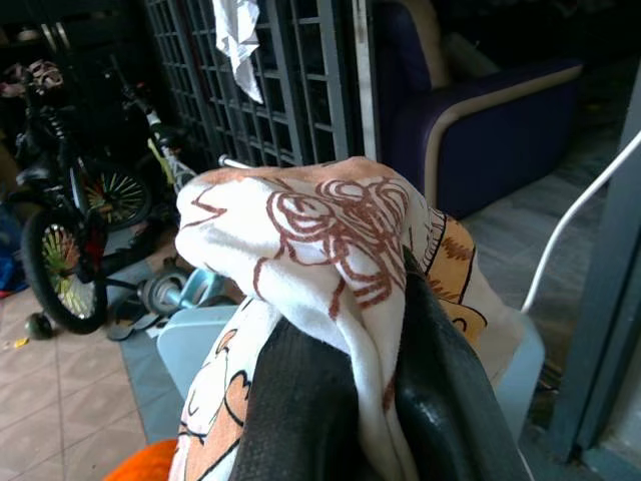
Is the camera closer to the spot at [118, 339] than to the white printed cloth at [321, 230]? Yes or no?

no

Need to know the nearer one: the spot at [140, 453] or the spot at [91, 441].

the spot at [140, 453]

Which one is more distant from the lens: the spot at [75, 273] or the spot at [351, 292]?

the spot at [75, 273]

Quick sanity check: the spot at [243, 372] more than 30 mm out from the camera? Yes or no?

yes

